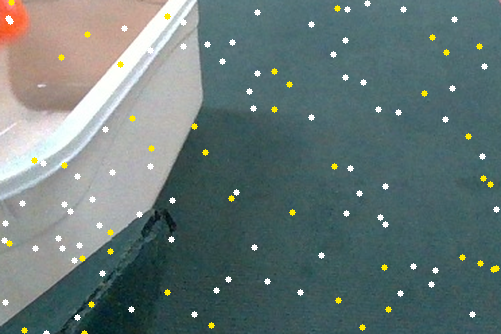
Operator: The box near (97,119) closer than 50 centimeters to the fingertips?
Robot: yes
